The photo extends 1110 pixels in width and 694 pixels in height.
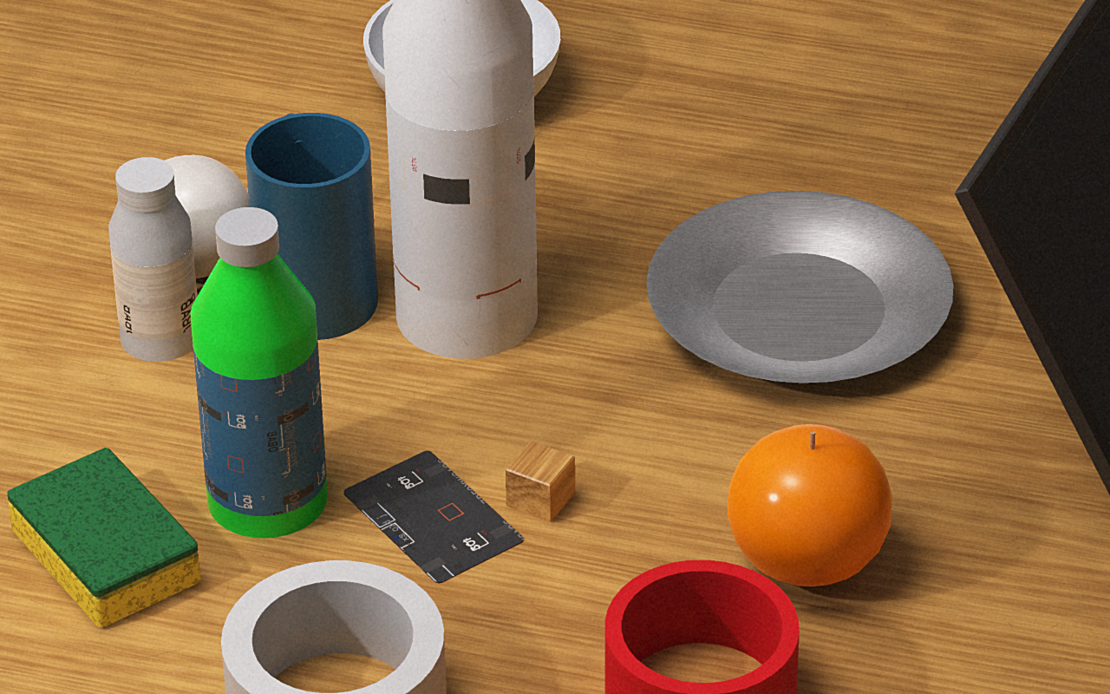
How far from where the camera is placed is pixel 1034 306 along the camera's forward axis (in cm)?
191.2

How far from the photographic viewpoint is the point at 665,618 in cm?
189.4

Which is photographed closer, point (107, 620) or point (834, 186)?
point (107, 620)

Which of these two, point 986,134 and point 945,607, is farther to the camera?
point 986,134

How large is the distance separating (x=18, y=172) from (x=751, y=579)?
558 mm

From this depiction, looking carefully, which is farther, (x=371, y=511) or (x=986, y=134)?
(x=986, y=134)

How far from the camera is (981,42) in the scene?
2.293 m

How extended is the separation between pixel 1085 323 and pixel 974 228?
0.092 meters

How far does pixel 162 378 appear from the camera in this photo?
206.7cm

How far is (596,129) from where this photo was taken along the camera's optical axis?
7.321 feet

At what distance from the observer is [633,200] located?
7.153 ft

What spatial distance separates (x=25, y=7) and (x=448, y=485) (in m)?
0.503

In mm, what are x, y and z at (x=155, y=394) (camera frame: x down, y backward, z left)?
(25, -2057, 209)

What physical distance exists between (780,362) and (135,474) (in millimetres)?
342

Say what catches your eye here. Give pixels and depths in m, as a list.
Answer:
- block (540, 481): 1.963 m
- bottle (258, 384): 1.906 m

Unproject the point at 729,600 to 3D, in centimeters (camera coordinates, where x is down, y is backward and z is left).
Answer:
(12.2, -188.7, -8.4)

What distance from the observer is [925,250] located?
2.114 metres

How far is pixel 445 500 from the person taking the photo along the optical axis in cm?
198.9
